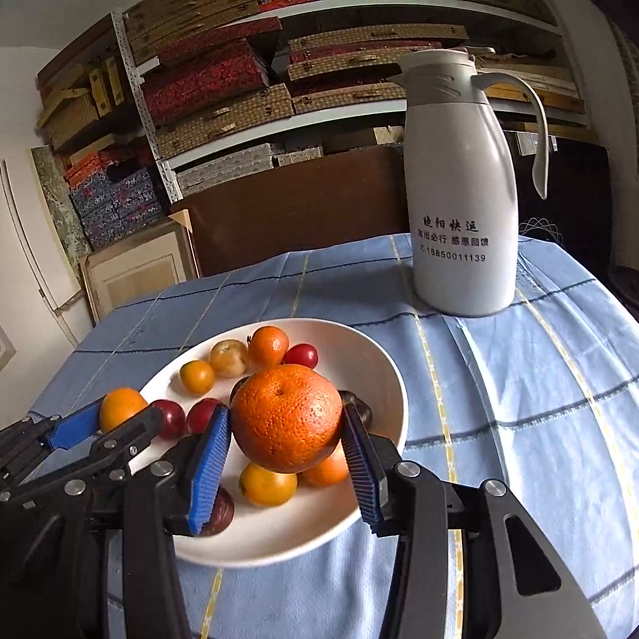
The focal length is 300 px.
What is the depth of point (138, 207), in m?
1.175
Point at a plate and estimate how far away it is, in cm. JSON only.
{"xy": [261, 536], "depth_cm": 16.8}
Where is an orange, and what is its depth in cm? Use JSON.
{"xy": [285, 411], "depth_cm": 10.6}
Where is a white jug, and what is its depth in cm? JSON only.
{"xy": [460, 185], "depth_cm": 23.2}
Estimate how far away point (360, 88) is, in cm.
75.9
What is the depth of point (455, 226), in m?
0.255
